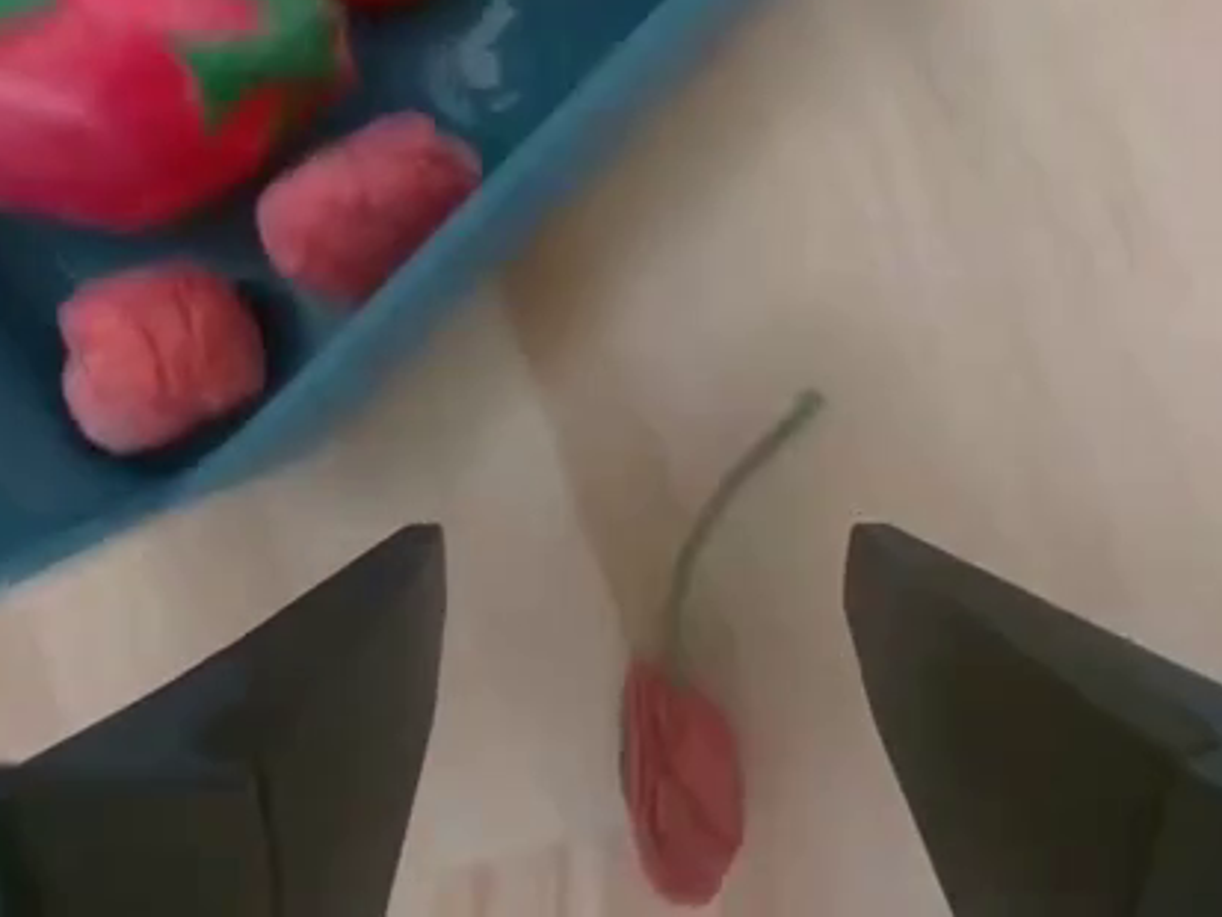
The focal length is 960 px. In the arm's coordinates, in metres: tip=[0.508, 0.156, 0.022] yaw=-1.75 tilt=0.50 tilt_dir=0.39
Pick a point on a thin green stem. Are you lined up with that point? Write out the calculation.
Thin green stem: at (684, 566)
Going straight down, the gripper lands at: (698, 535)
Error right in the picture ≈ -0.002 m
Error up in the picture ≈ -0.003 m
Picture right, in the arm's axes = (cos(yaw), sin(yaw)) = (cos(-1.75), sin(-1.75)) = (-0.178, -0.984)
Picture up, in the arm's axes = (-sin(yaw), cos(yaw)) = (0.984, -0.178)
Move = error right × picture right + error up × picture up = -0.002 × (-0.178, -0.984) + (-0.003) × (0.984, -0.178) = (-0.003, 0.003) m
Goal = tip + move = (0.508, 0.156) + (-0.003, 0.003) = (0.505, 0.159) m
Distance to move = √((-0.003)² + 0.003²) = 0.004 m
Lined up (within 0.02 m)? 0.004 < 0.02, so yes
